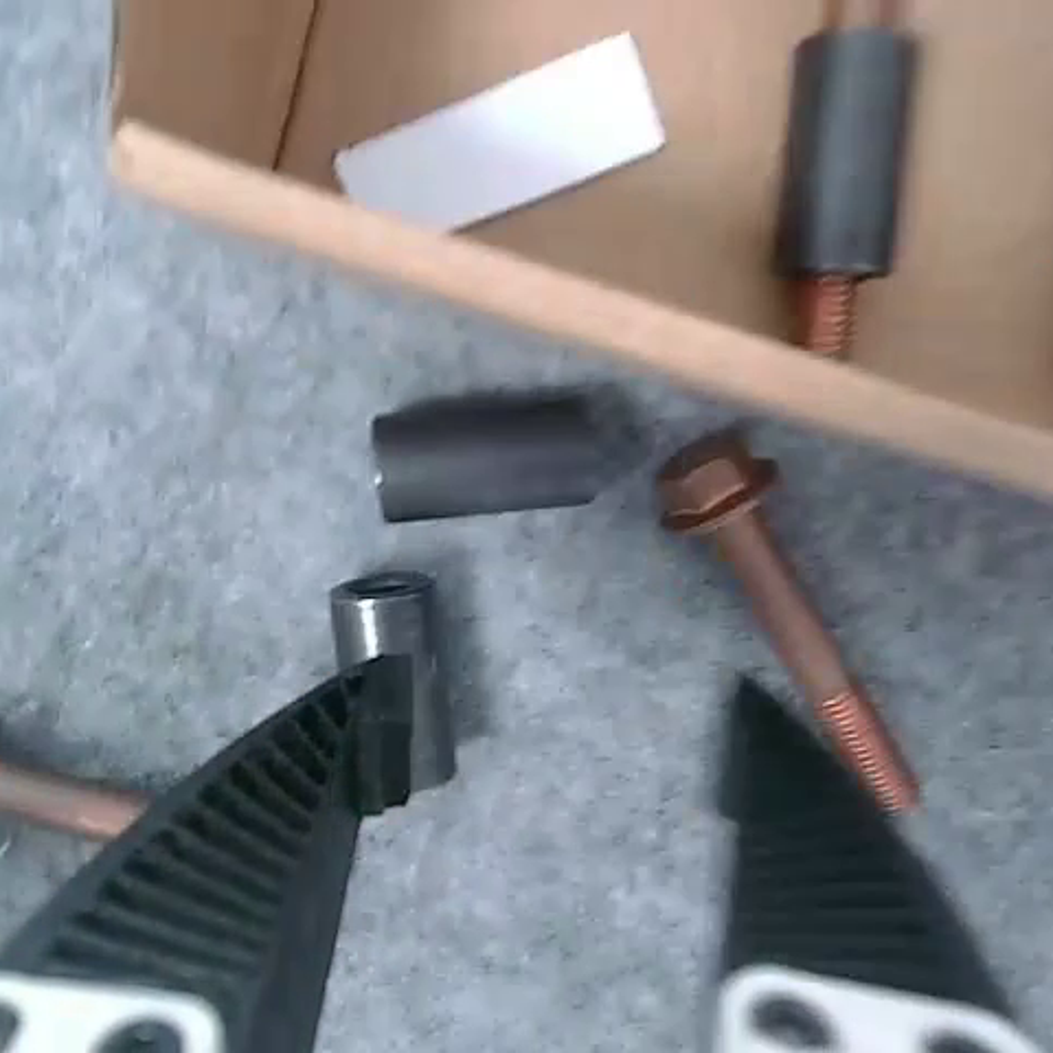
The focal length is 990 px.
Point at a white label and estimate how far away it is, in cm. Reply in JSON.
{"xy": [507, 137], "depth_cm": 15.7}
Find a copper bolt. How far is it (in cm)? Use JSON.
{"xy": [790, 613], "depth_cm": 16.4}
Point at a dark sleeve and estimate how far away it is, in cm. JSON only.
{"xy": [391, 624], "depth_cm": 15.8}
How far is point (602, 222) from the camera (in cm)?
16.1
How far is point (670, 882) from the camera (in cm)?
18.4
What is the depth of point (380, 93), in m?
0.156
